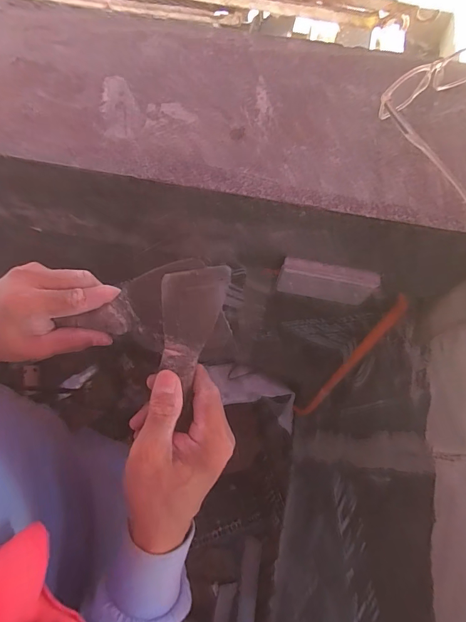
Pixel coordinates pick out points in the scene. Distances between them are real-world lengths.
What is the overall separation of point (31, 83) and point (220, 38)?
0.714 feet

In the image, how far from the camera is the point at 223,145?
0.361 metres

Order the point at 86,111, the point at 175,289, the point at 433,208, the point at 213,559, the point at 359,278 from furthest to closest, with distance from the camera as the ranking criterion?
the point at 213,559
the point at 359,278
the point at 86,111
the point at 433,208
the point at 175,289

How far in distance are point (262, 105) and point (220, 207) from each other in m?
0.120

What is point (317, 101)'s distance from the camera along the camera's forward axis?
1.253 ft

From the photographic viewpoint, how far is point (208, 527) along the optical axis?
125.1 centimetres

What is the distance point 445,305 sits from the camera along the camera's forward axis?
0.430 m

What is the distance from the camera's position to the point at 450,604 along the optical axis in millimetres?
347

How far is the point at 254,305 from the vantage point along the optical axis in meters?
0.743

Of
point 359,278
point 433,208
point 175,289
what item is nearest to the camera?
point 175,289

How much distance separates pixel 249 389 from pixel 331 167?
934 millimetres

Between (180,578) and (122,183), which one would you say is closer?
(180,578)

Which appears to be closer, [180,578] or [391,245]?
[180,578]

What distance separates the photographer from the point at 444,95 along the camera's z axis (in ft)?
1.275

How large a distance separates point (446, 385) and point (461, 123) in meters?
0.283

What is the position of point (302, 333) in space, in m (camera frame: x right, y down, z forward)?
(0.164, 0.054, 0.838)

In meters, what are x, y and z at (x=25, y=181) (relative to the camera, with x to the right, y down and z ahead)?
(-0.226, -0.141, 0.391)

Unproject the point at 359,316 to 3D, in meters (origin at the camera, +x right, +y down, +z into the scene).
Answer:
(0.236, 0.011, 0.670)

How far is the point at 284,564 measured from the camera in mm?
1169

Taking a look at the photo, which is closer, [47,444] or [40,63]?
[47,444]

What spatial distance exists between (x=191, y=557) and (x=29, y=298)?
4.167ft

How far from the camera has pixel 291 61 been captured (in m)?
0.401

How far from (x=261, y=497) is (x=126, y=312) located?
1.216m
